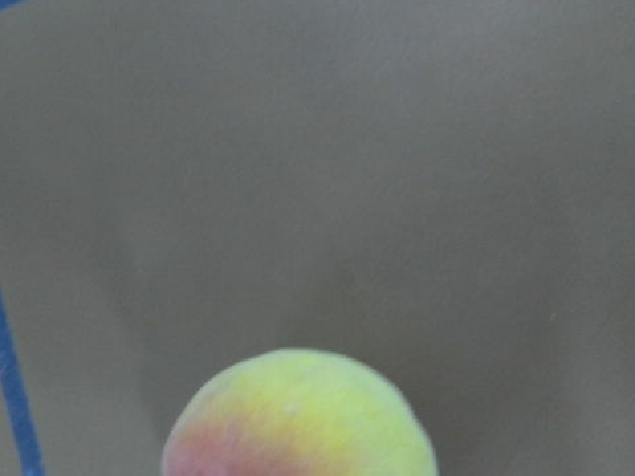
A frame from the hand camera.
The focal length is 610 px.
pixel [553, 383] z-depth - 22.4 centimetres
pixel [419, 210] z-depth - 22.1 centimetres
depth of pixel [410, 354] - 22.7 centimetres
